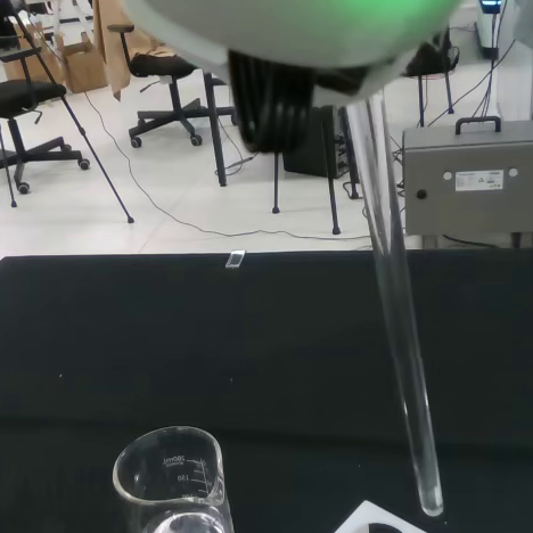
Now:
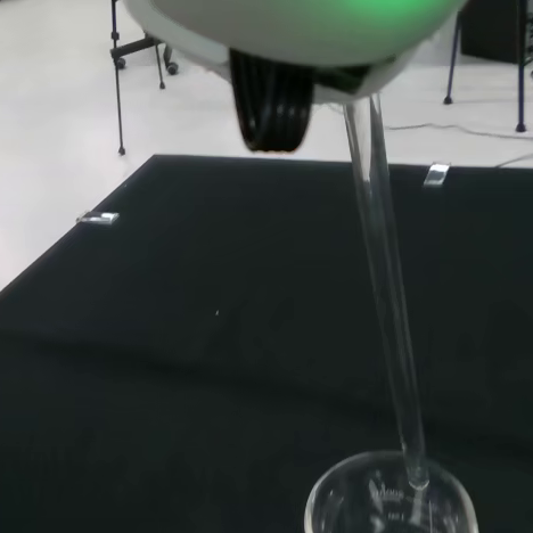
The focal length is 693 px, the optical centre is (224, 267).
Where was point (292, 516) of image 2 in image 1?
[118, 509]
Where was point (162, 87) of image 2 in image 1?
[13, 205]
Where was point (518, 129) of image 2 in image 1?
[334, 232]
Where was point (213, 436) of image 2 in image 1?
[57, 465]
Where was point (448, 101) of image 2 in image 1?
[275, 211]
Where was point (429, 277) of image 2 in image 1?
[227, 333]
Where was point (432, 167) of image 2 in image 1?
[232, 254]
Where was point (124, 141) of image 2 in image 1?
out of view
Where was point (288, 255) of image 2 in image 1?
[120, 327]
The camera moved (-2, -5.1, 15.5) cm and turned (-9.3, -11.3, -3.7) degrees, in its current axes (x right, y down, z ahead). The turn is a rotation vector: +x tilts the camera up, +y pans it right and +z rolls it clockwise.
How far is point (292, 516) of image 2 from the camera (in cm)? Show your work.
In image 1: (118, 509)
Lens distortion: small
Without the rotation = (118, 509) rotated by (9.3, 11.3, 3.7) degrees = (246, 384)
Disparity in y = 384 - 516 = -132 px
Pixels from centre = 384 - 267 = 117 px
Depth = (focal length * move down - pixels from centre * move ahead) / disparity = (693 * (-5.1) - 117 * 15.5) / (-132) = (-3534.3 - 1813.5) / (-132) = -5347.8 / (-132) = 40.5 cm
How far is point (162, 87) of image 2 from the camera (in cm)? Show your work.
In image 1: (13, 205)
Lens distortion: small
Without the rotation = (13, 205) rotated by (9.3, 11.3, 3.7) degrees = (160, 84)
Disparity in y = 84 - 87 = -3 px, too small to triangulate
Depth: about 324.4 cm
